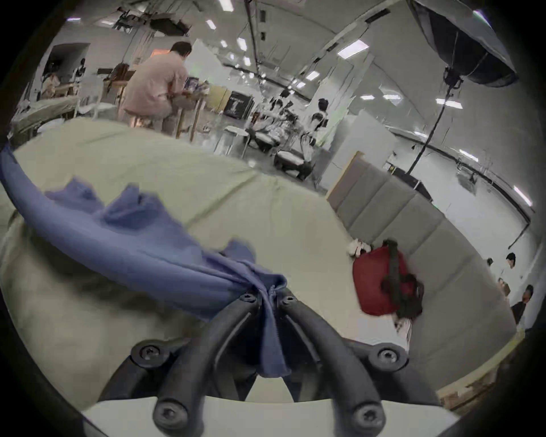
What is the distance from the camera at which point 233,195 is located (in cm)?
52.2

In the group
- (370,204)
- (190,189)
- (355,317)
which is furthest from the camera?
(370,204)

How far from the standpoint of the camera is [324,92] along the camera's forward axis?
4152 millimetres

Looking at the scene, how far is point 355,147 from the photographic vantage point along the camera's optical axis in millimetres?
2492

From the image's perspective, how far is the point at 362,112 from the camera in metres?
2.131

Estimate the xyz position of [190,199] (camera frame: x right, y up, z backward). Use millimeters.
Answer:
(-226, 52, -402)

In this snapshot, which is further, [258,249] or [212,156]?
[212,156]

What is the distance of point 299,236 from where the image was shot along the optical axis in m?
0.514

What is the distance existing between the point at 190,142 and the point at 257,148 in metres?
1.628

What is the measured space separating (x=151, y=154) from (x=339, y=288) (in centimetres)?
79.7

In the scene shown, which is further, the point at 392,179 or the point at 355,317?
the point at 392,179

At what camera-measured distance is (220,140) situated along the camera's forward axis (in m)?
2.891

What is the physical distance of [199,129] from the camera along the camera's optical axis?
108.63 inches

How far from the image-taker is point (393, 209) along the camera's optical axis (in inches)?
20.27

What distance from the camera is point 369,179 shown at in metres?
0.673

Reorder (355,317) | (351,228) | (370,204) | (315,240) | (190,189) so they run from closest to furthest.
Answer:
1. (355,317)
2. (190,189)
3. (315,240)
4. (370,204)
5. (351,228)

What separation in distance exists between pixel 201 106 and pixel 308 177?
8.019 ft

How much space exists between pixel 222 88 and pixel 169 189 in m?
7.116

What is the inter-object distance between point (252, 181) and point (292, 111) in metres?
2.227

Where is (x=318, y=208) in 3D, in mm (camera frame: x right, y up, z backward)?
(227, 52, -789)

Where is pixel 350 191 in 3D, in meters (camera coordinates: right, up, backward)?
(0.408, 0.143, -0.787)

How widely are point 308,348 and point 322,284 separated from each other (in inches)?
14.32

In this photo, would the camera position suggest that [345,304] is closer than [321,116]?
Yes
